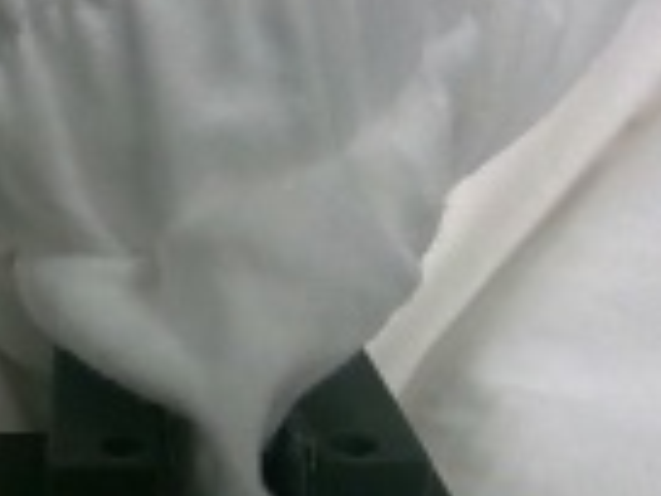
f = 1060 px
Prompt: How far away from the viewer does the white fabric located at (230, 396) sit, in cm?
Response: Around 8.2 cm

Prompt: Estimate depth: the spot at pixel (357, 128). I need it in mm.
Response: Around 93 mm

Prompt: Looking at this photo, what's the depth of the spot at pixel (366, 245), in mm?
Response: Around 92 mm

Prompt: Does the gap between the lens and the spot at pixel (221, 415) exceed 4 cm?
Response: Yep

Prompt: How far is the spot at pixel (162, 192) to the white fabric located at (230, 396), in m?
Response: Around 0.017 m

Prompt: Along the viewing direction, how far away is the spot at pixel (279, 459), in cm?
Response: Around 8.2 cm

